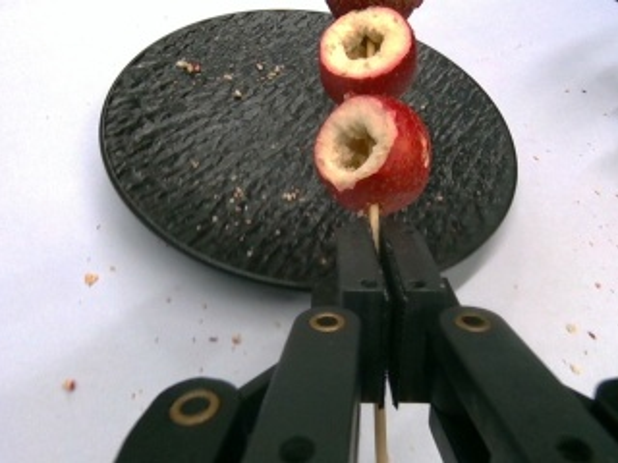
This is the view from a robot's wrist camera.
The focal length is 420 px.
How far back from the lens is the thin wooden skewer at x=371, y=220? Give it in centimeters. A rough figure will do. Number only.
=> 10
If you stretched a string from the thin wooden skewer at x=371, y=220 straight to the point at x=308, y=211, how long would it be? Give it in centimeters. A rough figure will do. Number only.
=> 9
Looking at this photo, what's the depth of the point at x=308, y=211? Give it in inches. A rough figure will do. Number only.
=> 8
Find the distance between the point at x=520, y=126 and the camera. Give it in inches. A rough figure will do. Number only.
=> 11
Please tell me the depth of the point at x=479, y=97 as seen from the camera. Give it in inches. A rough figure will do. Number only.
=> 10
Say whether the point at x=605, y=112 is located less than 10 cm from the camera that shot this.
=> no
